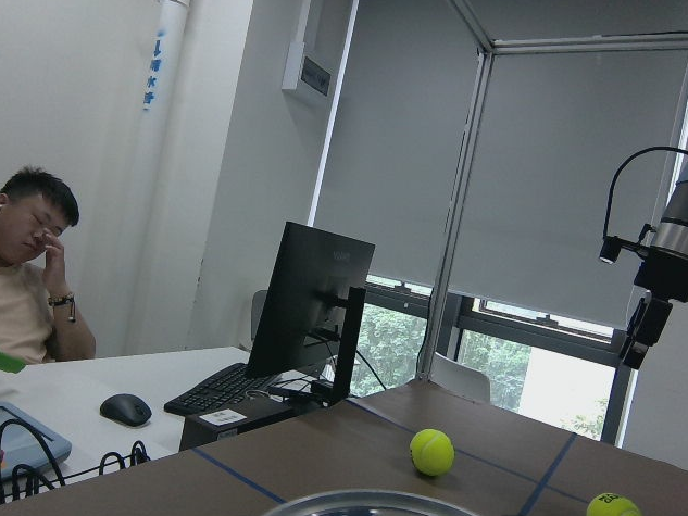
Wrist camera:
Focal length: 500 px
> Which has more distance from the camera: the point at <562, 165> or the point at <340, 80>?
point at <340, 80>
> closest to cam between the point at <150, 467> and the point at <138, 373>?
point at <150, 467>
